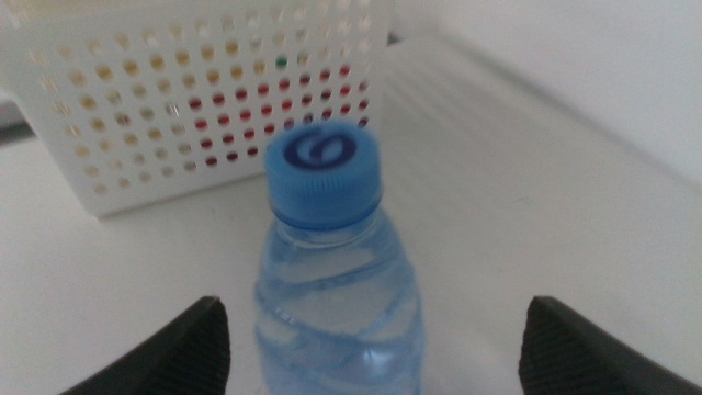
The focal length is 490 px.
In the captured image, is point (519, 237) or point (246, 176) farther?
point (246, 176)

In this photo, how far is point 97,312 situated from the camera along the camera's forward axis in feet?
0.969

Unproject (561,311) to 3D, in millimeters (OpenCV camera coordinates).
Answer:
(46, 24, 106)

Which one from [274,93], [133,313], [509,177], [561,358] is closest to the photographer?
[561,358]

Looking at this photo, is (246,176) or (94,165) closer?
(94,165)

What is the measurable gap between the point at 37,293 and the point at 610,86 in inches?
17.39

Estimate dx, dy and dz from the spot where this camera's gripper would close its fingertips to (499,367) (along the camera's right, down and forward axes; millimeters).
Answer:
(74, 55, 141)

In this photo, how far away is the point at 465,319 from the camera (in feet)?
0.927

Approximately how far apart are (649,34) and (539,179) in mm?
127

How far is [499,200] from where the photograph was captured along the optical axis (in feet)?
1.188

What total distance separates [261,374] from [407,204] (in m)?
0.162

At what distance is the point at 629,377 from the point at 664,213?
31.7 centimetres

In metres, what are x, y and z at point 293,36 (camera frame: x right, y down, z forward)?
(-0.033, -0.107, 0.326)

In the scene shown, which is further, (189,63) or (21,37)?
(189,63)

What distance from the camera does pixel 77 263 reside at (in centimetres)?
32.7

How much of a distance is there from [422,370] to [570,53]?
1.016ft

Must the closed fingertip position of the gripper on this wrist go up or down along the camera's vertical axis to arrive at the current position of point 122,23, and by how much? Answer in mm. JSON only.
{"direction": "up", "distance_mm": 129}

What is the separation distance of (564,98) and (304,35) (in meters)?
0.255

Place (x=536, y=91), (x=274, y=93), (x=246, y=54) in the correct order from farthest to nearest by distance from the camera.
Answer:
(x=536, y=91)
(x=274, y=93)
(x=246, y=54)

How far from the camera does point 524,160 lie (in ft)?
1.309

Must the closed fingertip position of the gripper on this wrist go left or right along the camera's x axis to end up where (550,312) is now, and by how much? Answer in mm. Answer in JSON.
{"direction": "right", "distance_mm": 36}

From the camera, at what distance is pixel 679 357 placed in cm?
25.9

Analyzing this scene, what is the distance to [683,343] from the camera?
0.265m

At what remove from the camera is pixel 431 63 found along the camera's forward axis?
21.77 inches

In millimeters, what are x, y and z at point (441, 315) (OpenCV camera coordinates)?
(56, 66, 285)

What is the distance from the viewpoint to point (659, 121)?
37.5cm

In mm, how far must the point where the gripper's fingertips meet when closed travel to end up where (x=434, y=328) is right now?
171
